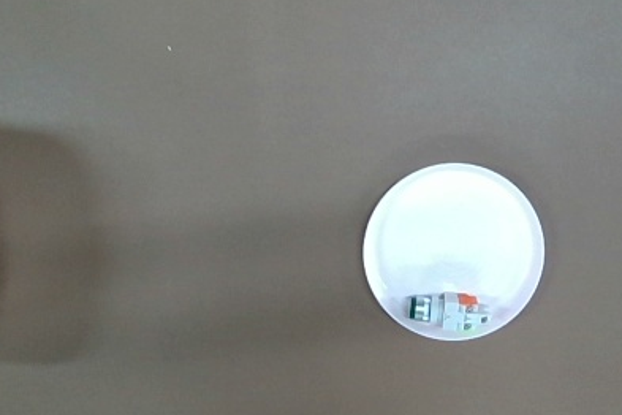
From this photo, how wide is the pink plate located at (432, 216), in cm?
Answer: 19cm
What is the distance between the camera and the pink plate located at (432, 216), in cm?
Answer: 64cm
